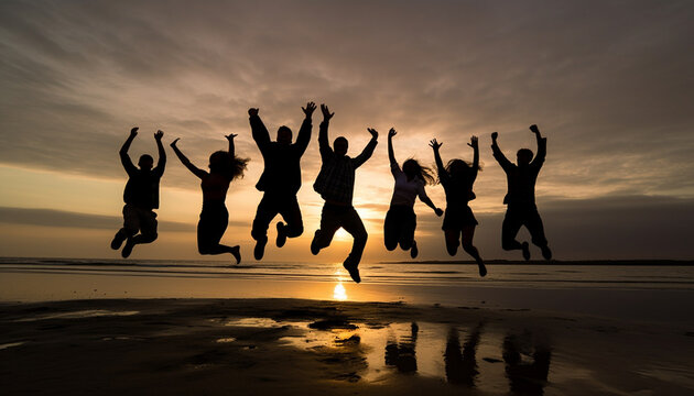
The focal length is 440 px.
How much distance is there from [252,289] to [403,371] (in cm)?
1353

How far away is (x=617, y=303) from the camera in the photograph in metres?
14.0

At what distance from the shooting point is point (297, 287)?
64.7 feet

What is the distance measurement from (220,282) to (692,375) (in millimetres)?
20236

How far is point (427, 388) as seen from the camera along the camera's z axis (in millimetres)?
4574

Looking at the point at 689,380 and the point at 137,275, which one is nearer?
the point at 689,380

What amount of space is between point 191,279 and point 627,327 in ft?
70.0

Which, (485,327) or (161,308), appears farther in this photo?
(161,308)

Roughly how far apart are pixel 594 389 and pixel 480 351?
1793mm

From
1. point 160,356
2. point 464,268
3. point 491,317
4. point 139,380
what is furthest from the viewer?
point 464,268

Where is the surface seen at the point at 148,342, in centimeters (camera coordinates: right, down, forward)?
(-300, 219, 657)

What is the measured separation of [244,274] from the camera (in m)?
32.3

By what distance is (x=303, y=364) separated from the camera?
534 centimetres

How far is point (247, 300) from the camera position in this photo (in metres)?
12.2

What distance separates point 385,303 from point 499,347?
218 inches

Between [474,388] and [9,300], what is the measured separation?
13553 mm

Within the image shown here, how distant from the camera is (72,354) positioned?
580 centimetres

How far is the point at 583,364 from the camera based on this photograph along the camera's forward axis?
582 cm

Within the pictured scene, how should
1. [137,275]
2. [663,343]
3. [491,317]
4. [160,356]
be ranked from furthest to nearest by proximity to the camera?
1. [137,275]
2. [491,317]
3. [663,343]
4. [160,356]

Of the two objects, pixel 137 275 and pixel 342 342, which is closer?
pixel 342 342

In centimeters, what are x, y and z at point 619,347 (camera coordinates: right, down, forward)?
(438, 240, 700)

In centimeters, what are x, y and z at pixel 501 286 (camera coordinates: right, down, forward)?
(760, 435, 2138)

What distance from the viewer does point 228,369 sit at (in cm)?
513
